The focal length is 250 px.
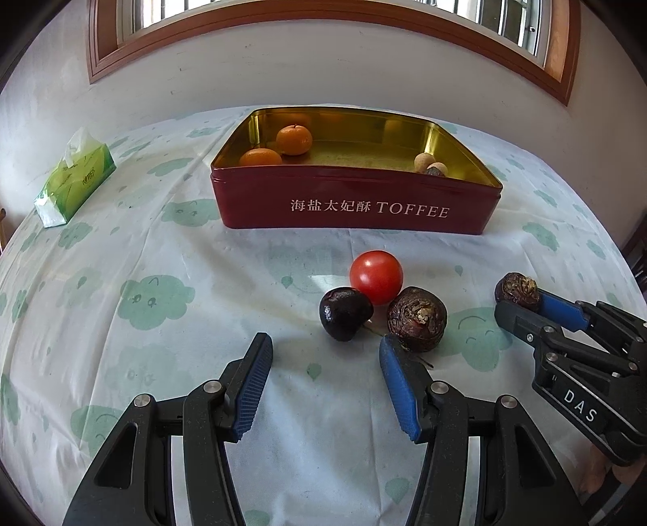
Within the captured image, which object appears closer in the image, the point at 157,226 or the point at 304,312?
the point at 304,312

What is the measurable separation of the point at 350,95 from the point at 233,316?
60.6 cm

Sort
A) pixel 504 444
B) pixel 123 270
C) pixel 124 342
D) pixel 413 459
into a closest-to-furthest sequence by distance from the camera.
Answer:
pixel 504 444 < pixel 413 459 < pixel 124 342 < pixel 123 270

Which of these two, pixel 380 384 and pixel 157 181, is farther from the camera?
pixel 157 181

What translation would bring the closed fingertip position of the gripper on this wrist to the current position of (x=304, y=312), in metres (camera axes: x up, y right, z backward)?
(0.013, -0.012, -0.009)

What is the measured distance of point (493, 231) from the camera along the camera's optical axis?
201mm

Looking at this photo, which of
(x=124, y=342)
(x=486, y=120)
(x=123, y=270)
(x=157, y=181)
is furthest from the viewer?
(x=486, y=120)

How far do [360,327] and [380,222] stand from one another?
0.092m

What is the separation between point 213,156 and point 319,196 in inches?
7.72

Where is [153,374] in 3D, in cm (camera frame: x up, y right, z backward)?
(-5.6, -9.7, -10.7)

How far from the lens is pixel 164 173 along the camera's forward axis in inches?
9.59

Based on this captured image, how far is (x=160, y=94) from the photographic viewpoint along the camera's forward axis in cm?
44.4

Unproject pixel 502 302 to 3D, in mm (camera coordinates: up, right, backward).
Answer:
(-19, 117, -133)

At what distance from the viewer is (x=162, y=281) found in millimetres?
147

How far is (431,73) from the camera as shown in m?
0.432

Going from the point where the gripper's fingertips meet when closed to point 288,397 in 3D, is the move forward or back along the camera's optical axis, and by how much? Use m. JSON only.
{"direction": "back", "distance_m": 0.022}

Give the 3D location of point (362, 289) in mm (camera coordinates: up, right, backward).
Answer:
(-8, 20, -131)

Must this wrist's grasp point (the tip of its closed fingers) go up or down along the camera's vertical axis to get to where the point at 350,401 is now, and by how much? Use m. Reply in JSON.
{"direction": "down", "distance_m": 0.027}

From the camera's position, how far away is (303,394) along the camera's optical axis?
11.0 cm

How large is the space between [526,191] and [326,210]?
0.345 metres

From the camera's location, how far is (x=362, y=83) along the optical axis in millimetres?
477

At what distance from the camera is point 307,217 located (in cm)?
17.7

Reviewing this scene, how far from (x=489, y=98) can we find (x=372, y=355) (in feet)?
2.497

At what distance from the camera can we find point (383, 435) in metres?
0.098

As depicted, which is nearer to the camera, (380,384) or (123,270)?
(380,384)

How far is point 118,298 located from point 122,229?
0.089 m

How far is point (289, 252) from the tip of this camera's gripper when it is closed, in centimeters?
6.7
